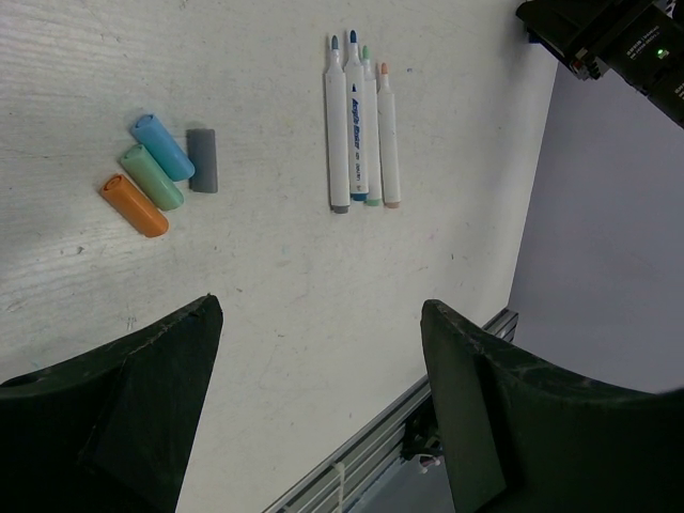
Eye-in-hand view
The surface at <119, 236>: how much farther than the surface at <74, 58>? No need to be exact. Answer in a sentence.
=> Along the optical axis, the surface at <119, 236> lies beyond the surface at <74, 58> by 3 centimeters.
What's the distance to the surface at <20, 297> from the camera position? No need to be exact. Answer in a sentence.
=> The surface at <20, 297> has a depth from the camera of 17 centimeters.
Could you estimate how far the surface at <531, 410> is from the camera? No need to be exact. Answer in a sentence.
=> The distance from the camera to the surface at <531, 410> is 7 centimeters.
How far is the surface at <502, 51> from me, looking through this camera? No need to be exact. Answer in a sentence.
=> Along the camera's viewing axis, the surface at <502, 51> is 45 centimeters out.
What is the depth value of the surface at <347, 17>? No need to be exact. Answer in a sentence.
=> The depth of the surface at <347, 17> is 26 centimeters.
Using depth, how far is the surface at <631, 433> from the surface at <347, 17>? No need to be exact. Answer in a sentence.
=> The 3D distance between the surface at <631, 433> and the surface at <347, 17> comes to 28 centimeters.
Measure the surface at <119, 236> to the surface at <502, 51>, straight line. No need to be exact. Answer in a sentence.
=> The surface at <502, 51> lies at a distance from the surface at <119, 236> of about 44 centimeters.
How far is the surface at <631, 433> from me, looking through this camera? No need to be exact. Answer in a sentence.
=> The distance from the camera to the surface at <631, 433> is 5 centimeters.
